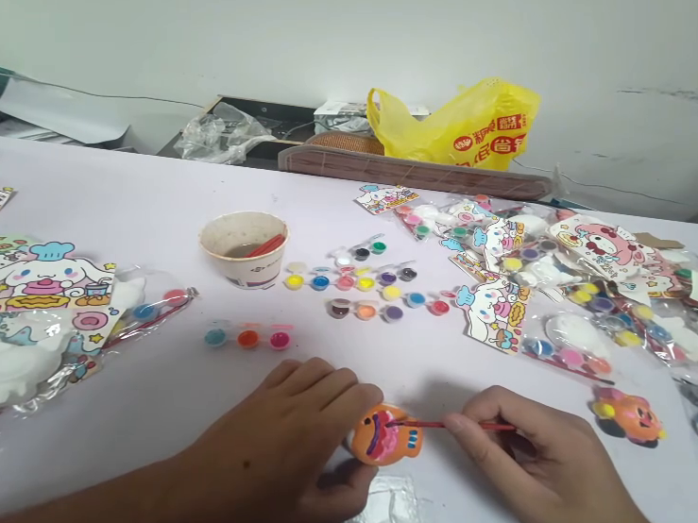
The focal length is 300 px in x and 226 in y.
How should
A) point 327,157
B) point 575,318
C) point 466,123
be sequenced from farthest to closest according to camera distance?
point 466,123 > point 327,157 > point 575,318

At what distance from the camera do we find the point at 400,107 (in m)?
0.516

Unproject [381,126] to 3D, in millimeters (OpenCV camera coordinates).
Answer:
(63, -350, 533)

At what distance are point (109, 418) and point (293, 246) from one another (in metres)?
0.229

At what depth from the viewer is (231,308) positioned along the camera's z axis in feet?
0.967

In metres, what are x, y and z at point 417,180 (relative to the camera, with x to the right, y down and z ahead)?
(0.107, -0.169, 0.443)

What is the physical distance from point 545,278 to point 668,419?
0.580 ft

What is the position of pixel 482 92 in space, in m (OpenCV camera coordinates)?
(0.233, -0.390, 0.462)

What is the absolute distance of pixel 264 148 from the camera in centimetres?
63.3

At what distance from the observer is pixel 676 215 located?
1.239 m

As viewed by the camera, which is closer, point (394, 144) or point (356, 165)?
point (356, 165)

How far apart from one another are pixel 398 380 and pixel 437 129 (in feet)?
1.674

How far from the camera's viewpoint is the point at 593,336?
0.314m

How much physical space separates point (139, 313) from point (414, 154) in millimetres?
501

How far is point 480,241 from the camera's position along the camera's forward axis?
368 mm

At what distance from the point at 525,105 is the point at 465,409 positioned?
611mm

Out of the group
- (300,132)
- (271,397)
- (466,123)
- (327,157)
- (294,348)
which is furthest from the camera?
(300,132)

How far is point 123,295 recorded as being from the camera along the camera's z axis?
26.6cm

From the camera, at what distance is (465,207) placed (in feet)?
1.377

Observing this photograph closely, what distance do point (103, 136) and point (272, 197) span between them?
0.923 m

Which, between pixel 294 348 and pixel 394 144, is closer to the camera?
pixel 294 348

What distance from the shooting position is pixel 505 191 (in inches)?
18.20

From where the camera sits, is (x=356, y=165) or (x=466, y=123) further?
(x=466, y=123)
